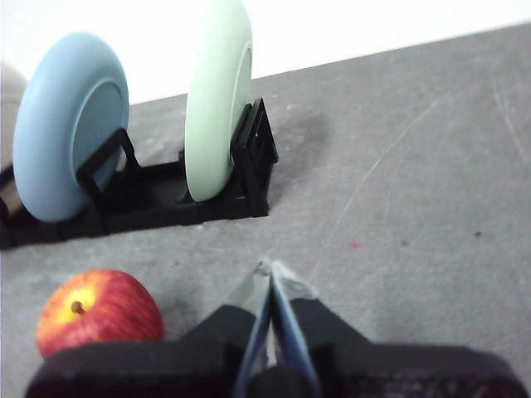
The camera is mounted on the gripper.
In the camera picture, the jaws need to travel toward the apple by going down.
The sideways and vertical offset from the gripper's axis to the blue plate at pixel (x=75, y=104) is 177 mm to the left and 29 mm up.
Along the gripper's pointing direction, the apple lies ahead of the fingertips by 71 mm.
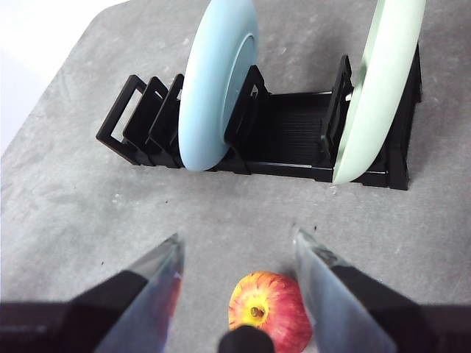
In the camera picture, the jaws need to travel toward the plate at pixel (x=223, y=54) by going up.
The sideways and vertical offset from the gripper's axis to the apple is 20 mm to the right and 120 mm down.
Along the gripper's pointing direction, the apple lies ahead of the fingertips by 98 mm.
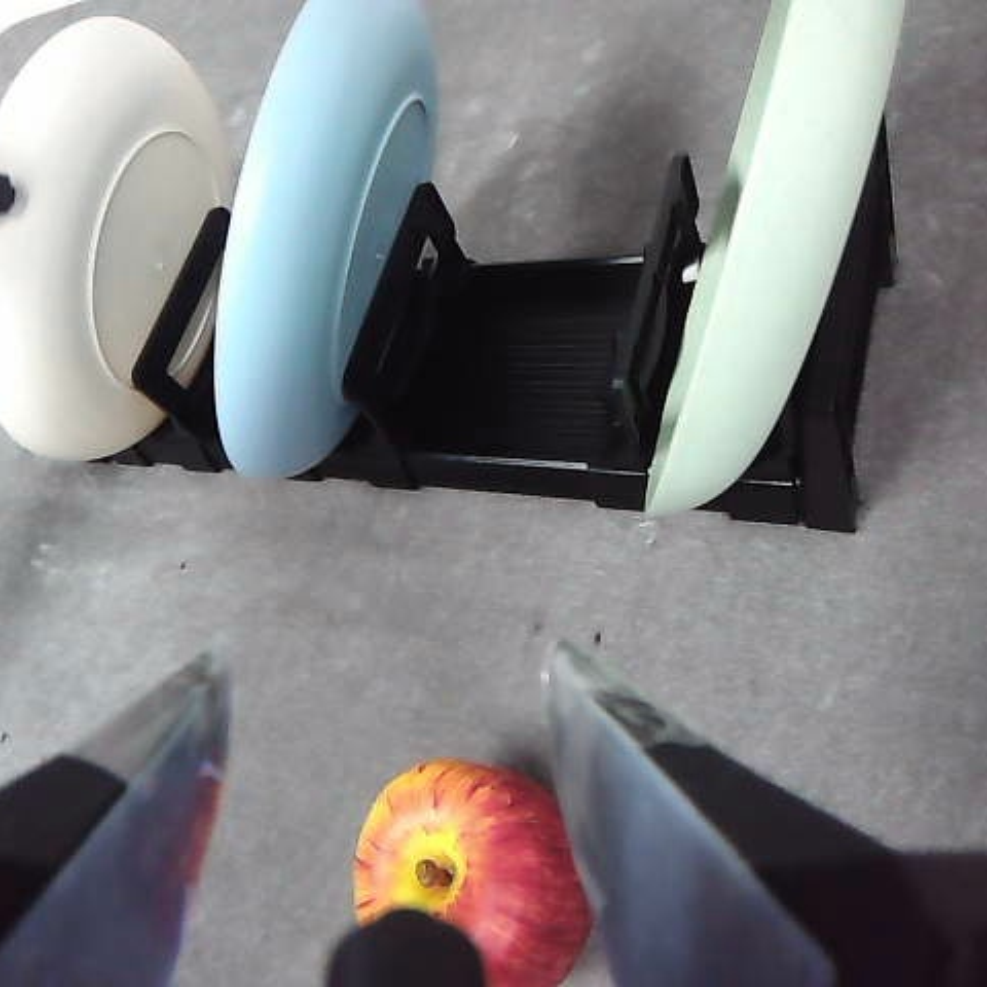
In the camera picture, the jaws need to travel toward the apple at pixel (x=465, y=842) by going down.
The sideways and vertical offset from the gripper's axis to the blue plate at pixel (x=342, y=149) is 15 mm to the left and 67 mm up.
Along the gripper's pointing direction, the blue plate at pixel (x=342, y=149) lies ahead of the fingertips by 194 mm.
